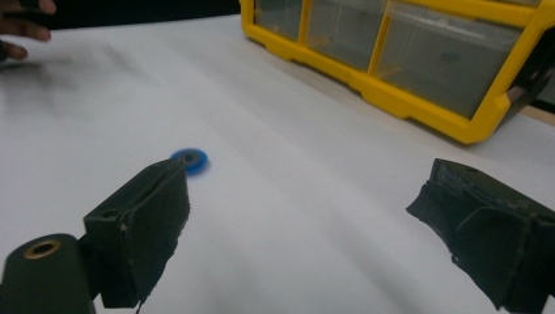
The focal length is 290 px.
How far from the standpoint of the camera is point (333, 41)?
36.0cm

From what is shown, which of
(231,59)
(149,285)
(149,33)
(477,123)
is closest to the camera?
(149,285)

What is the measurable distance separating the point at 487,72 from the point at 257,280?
249 millimetres

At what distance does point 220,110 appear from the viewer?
295 mm

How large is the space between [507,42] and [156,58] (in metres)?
0.390

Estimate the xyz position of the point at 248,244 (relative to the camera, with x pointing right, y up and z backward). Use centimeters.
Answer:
(-1.8, -5.3, -17.3)

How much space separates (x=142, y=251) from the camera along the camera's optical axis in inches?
2.63

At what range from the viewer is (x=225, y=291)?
0.491 feet

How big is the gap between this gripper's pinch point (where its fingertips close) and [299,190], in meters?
0.102

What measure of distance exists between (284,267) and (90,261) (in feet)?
0.383

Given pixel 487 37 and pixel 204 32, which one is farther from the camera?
pixel 204 32

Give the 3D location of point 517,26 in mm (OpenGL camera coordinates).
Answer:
(180, 97, -211)

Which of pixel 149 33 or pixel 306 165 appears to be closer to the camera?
pixel 306 165

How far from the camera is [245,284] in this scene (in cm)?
15.3

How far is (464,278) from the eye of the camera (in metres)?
0.165

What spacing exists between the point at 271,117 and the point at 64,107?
0.204 m

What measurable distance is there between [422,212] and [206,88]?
0.945ft

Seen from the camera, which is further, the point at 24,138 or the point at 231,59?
the point at 231,59

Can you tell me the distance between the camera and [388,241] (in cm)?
18.2

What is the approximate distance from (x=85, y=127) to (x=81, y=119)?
1.6cm

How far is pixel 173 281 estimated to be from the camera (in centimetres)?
15.1

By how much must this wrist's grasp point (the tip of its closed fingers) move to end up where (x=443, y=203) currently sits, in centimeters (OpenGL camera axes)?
(4.1, -0.8, 2.7)

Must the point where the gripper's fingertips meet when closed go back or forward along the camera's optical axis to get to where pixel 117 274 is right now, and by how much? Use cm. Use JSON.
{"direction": "back", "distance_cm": 4.9}

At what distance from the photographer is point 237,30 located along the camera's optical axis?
522 mm

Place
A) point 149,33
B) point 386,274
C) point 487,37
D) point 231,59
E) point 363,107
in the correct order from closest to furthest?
point 386,274 < point 487,37 < point 363,107 < point 231,59 < point 149,33

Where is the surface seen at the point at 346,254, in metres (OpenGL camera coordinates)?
(0.042, -0.059, -0.172)

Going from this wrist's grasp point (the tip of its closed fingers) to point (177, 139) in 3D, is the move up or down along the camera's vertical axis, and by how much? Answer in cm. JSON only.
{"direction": "up", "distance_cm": 2.2}
